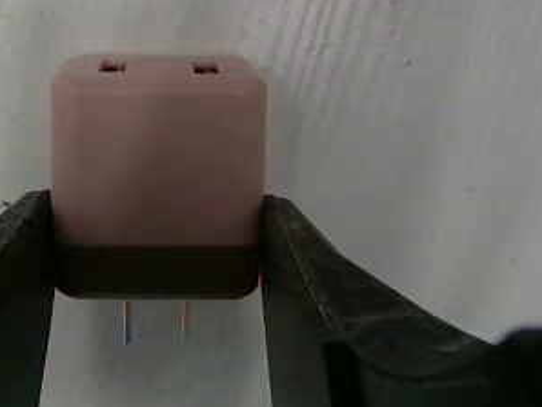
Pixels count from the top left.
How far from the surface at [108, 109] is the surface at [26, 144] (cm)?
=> Between the surface at [26, 144] and the surface at [108, 109], the distance is 3.5 cm.
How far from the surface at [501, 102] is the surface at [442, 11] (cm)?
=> Between the surface at [442, 11] and the surface at [501, 102], the distance is 2.6 cm.
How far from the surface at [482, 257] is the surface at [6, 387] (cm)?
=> Between the surface at [6, 387] and the surface at [482, 257], the distance is 11.8 cm.
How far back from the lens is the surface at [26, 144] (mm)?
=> The camera sees the surface at [26, 144] at a depth of 151 mm.
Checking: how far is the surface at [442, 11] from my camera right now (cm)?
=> The depth of the surface at [442, 11] is 15.5 cm.
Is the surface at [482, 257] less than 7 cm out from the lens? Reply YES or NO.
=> NO
